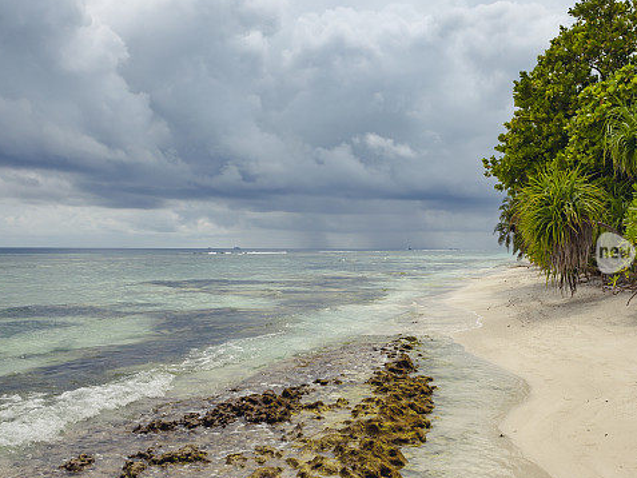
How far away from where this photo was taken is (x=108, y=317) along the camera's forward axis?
75.5 ft

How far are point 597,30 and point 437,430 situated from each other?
1772 cm

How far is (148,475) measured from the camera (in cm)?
592

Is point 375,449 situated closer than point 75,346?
Yes

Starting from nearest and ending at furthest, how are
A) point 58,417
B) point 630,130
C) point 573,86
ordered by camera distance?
point 58,417, point 630,130, point 573,86

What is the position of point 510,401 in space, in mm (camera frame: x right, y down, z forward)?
(3114, 2621, 7964)

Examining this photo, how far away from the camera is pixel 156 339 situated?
16.6m

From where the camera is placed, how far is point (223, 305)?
27342 millimetres

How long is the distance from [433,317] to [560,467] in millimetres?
13615

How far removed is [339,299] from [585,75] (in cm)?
1607

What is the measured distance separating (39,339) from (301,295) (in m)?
16.2

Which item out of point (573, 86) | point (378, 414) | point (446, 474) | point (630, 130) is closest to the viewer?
point (446, 474)

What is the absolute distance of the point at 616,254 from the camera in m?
15.6

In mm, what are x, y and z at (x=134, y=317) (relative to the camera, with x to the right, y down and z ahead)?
(-7869, 3406, 22721)

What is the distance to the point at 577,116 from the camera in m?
16.7

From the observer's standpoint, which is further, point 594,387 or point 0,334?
point 0,334

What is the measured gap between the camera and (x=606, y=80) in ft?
55.8

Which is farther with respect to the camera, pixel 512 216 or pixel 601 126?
pixel 512 216

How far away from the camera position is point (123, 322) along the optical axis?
2106 centimetres

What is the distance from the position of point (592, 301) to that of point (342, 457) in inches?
501

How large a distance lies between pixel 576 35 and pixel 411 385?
15986 mm

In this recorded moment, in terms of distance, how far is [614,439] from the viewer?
5794 mm

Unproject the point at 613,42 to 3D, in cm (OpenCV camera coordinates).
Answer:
(1077, -715, 1803)
